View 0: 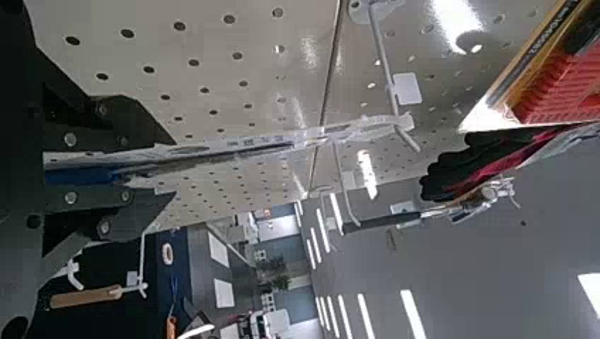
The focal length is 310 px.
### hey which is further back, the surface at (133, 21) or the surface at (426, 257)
the surface at (426, 257)

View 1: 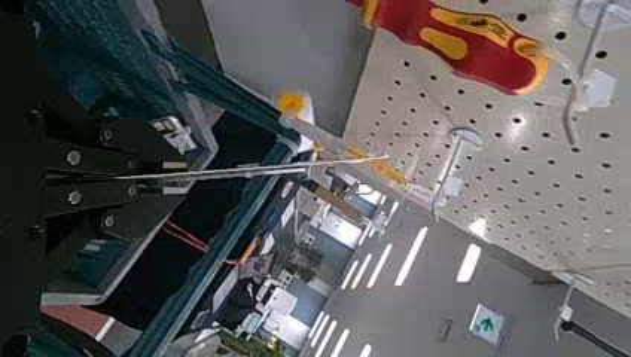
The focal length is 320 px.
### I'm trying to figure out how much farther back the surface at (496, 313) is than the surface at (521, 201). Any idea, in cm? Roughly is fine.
244 centimeters

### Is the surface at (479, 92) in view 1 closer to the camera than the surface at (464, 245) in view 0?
yes

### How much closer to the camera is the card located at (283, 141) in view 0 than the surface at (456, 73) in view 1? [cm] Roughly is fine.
3 centimeters

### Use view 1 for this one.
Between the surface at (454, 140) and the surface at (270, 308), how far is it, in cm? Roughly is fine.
799 centimeters

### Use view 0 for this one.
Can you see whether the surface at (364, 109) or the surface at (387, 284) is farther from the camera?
the surface at (387, 284)

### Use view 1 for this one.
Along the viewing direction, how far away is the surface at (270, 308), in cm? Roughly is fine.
763 centimeters

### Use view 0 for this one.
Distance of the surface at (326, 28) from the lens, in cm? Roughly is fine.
20 centimeters

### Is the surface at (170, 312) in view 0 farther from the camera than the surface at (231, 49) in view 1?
yes

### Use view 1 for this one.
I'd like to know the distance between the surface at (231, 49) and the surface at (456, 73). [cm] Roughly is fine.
40 centimeters

